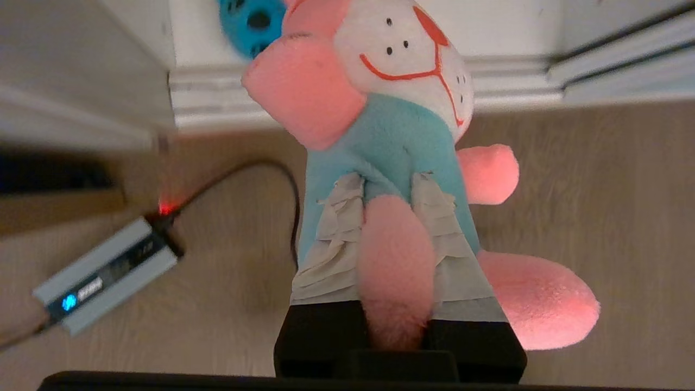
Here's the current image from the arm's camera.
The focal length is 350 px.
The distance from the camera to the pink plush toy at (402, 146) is 12.1 cm.
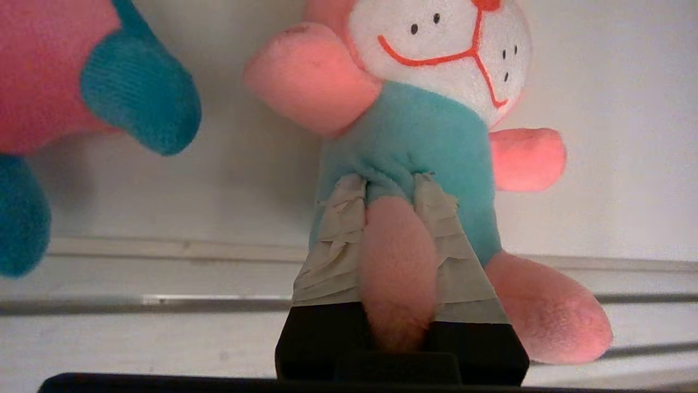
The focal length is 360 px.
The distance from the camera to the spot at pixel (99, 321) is 17.3 cm.
